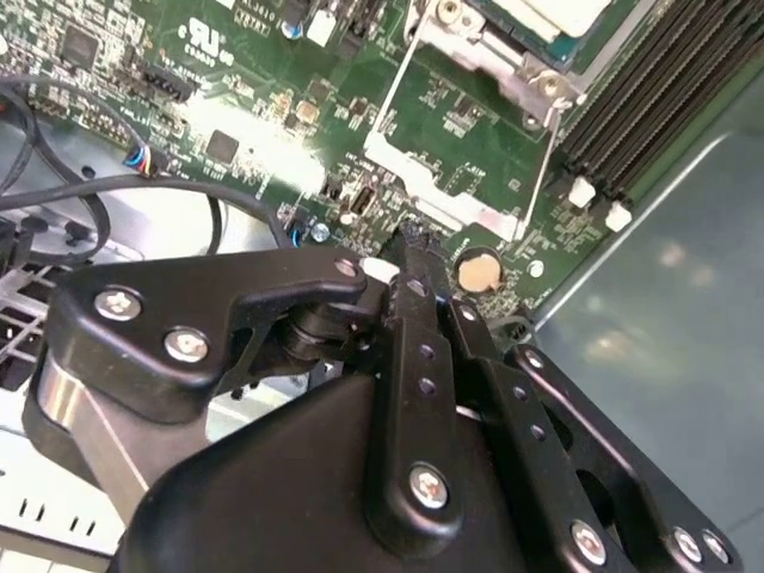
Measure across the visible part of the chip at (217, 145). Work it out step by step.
Physical size ≈ 1.1 cm
Edges: (209, 141), (234, 154)
Size in pixels = √((234 - 209)² + (154 - 141)²) = 28 px
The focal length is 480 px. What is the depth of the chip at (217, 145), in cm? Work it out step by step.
Distance from the camera = focal length · physical size / size in pixels = 480 · 1.1 / 28 = 18.9 cm
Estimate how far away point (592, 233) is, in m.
0.213
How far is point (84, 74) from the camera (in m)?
0.175
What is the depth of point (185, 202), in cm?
21.5
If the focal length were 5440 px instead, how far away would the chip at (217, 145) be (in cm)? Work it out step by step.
Distance from the camera = focal length · physical size / size in pixels = 5440 · 1.1 / 28 = 213.7 cm
